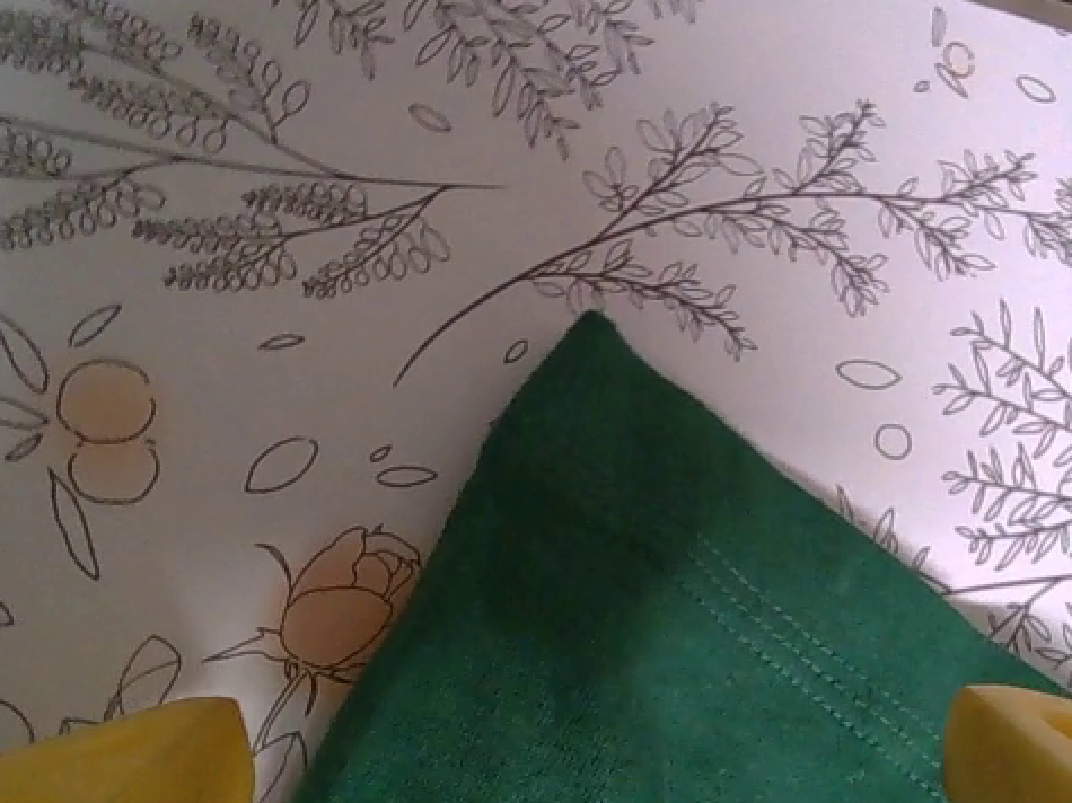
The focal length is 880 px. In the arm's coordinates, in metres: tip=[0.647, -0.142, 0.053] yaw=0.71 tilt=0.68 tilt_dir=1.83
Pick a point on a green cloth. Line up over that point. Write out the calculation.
Green cloth: at (646, 718)
Going straight down, the gripper lands at: (538, 696)
Error right in the picture ≈ 0.015 m
Error up in the picture ≈ -0.004 m
Picture right, in the arm's axes = (cos(yaw), sin(yaw)) = (cos(0.71), sin(0.71)) = (0.758, 0.652)
Picture up, in the arm's axes = (-sin(yaw), cos(yaw)) = (-0.652, 0.758)
Move = error right × picture right + error up × picture up = 0.015 × (0.758, 0.652) + (-0.004) × (-0.652, 0.758) = (0.014, 0.007) m
New position = tip + move = (0.647, -0.142) + (0.014, 0.007) = (0.661, -0.135) m
Distance to move = √(0.014² + 0.007²) = 0.016 m
Already lined up (within 0.02 m)? 0.016 < 0.02, so yes
